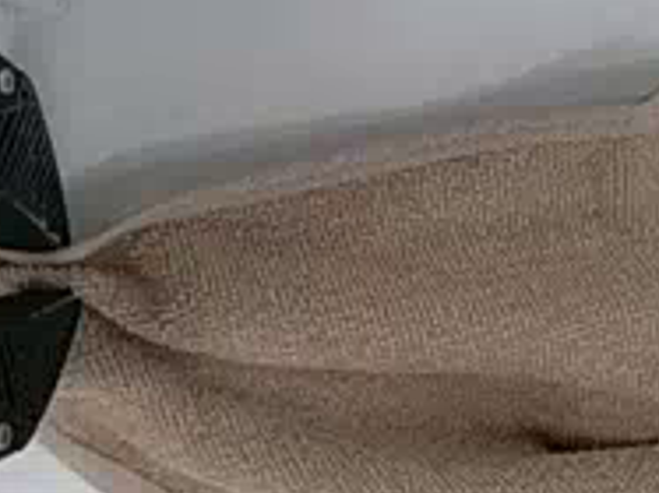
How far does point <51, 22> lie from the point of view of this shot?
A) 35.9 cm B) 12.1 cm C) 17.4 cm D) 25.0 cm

C) 17.4 cm

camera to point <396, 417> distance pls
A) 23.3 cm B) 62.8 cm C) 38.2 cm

A) 23.3 cm

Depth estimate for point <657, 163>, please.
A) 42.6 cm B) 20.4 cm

B) 20.4 cm

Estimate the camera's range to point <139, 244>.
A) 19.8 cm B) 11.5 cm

A) 19.8 cm

